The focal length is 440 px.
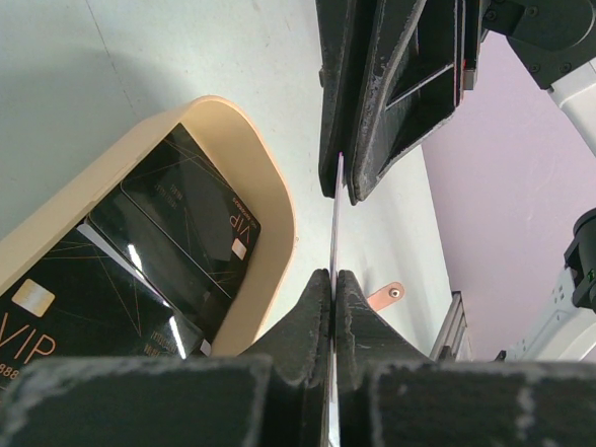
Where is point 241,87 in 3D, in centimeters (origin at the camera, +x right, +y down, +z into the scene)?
(-3.9, -9.6, 31.4)

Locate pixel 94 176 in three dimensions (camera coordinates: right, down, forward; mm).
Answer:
(-76, -18, 172)

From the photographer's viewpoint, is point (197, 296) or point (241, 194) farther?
point (241, 194)

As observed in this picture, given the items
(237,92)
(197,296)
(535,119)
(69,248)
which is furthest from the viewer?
(535,119)

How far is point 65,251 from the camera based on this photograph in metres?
0.16

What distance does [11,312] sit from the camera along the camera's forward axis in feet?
0.47

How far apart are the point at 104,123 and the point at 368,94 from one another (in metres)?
0.13

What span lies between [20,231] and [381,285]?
0.39m

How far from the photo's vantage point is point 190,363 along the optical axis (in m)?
0.04

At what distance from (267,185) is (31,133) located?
0.12 metres

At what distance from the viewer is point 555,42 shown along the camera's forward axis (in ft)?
0.75

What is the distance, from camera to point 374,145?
157 millimetres

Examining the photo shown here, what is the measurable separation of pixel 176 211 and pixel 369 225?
31.2 cm

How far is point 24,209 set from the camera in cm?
17.5

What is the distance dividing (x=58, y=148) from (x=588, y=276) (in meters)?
0.41

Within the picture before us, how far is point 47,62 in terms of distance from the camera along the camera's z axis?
0.19m

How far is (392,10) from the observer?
153 mm

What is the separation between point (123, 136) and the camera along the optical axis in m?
0.21

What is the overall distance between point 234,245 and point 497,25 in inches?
7.51

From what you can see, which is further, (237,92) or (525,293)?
(525,293)

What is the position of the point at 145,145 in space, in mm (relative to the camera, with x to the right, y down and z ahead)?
(-59, -30, 175)

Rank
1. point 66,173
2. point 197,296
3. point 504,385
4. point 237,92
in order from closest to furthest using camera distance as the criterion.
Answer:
point 504,385 → point 66,173 → point 197,296 → point 237,92
